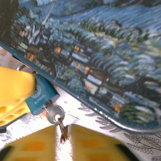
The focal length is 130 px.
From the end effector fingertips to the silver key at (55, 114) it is 1.3 centimetres.
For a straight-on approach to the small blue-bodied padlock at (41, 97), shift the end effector 1.6 centimetres to the left and 2.0 centimetres up.
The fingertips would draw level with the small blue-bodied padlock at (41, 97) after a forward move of 1.1 centimetres.
